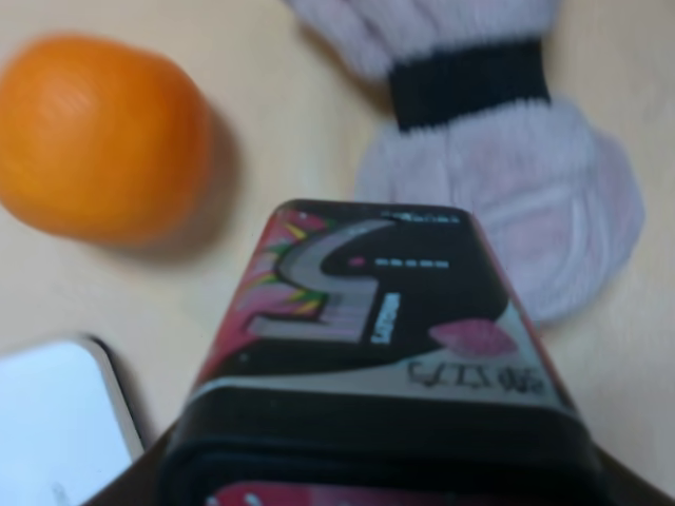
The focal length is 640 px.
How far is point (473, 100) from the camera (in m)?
0.212
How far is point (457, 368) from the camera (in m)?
0.077
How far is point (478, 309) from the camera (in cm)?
9.2
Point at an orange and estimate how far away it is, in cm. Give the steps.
Position in the image: (107, 125)
Edges: (105, 39), (105, 242)
Size in the image = 242 - 39 = 203 px
Actual size: about 6.7 cm
Depth = focal length * actual size / size in the image = 640 * 6.7 / 203 = 21.1 cm
